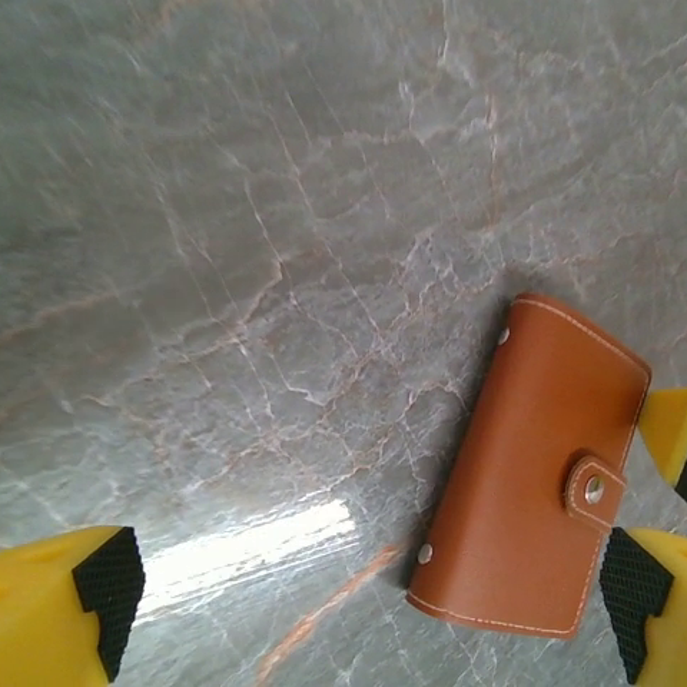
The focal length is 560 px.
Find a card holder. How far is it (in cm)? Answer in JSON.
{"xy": [524, 515], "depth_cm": 18.0}
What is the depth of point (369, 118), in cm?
15.7
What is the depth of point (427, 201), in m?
0.171
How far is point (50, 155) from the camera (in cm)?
11.8
